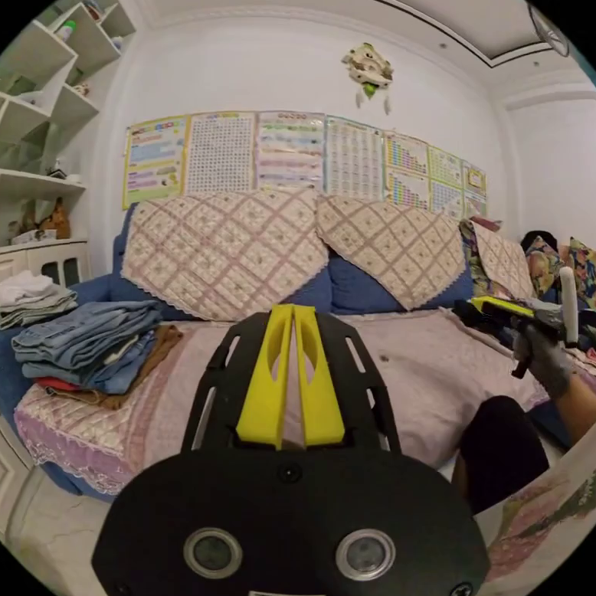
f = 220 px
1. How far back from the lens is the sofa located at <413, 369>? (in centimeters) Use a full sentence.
The camera sees the sofa located at <413, 369> at a depth of 58.2 cm.
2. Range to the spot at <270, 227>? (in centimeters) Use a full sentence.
The camera sees the spot at <270, 227> at a depth of 95.7 cm.
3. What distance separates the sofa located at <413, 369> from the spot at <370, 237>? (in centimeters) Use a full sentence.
The distance from the sofa located at <413, 369> to the spot at <370, 237> is 70.5 cm.
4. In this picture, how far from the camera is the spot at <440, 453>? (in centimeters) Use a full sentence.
The estimated depth of the spot at <440, 453> from the camera is 36.8 cm.
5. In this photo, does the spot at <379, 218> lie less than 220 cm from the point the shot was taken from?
yes
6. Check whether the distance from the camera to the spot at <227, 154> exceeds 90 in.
no
